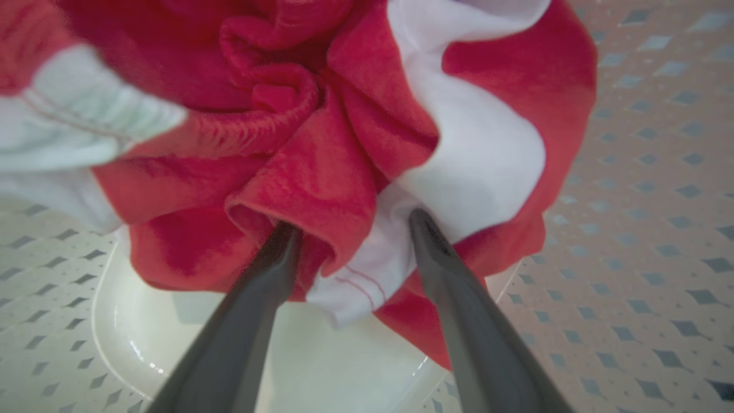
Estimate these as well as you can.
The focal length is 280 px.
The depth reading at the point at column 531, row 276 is 0.151 m.
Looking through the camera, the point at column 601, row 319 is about 0.115 m away.
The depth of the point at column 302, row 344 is 0.158 m.
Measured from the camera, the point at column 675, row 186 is 0.105 m away.
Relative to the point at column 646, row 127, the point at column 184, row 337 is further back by 0.049 m.
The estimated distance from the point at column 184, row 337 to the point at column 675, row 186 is 0.250 m.
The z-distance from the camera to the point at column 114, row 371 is 0.138 m.
